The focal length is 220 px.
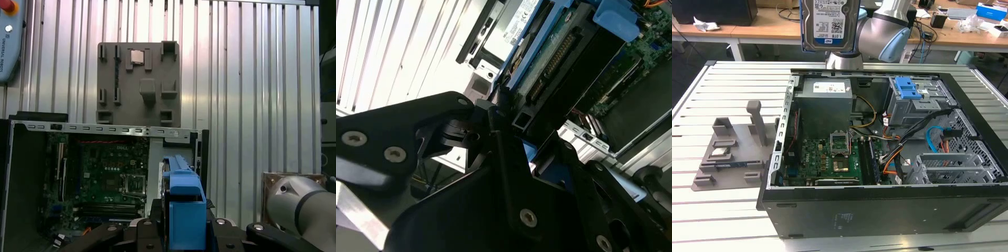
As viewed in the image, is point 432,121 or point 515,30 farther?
point 515,30

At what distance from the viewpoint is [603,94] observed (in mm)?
443

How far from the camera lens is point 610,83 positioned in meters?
0.44

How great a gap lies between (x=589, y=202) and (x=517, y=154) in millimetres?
32

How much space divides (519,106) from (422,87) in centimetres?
49.4

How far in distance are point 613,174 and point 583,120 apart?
0.966 ft

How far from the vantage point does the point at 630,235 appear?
0.09 metres

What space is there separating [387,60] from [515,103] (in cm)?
50.6

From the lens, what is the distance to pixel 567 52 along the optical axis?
0.11 metres

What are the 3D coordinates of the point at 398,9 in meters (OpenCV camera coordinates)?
(-0.223, -0.245, 0.466)

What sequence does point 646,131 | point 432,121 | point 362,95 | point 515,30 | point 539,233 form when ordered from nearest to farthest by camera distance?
point 539,233
point 432,121
point 515,30
point 646,131
point 362,95

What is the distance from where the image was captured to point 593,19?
95 mm

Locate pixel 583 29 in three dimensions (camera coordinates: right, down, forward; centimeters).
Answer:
(3.7, -4.5, 10.3)

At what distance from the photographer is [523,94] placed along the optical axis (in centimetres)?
12.9

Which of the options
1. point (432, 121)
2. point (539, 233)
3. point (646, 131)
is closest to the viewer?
point (539, 233)

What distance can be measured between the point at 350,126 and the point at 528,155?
0.296ft

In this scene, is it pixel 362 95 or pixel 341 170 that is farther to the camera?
pixel 362 95

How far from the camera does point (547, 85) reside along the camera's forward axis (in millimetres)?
118

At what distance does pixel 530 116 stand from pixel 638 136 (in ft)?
1.15

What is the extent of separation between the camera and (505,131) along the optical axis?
103 mm

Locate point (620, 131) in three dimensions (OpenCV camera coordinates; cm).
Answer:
(23.6, 1.0, 44.8)

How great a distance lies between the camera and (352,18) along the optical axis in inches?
19.00
